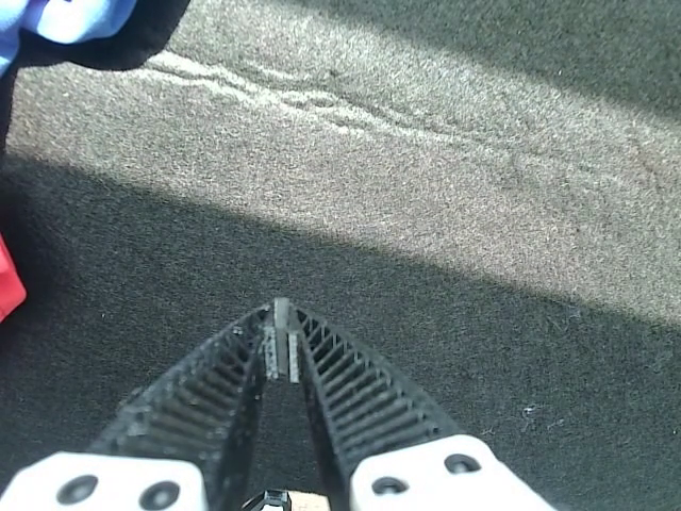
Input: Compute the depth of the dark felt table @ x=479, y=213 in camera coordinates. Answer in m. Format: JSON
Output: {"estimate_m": 0.212}
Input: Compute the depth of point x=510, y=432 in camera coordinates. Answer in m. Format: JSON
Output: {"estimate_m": 0.243}
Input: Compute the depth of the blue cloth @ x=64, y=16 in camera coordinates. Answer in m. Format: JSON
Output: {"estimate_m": 0.164}
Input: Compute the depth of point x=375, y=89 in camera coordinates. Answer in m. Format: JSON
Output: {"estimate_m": 0.198}
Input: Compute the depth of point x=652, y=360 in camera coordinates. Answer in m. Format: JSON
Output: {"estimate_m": 0.232}
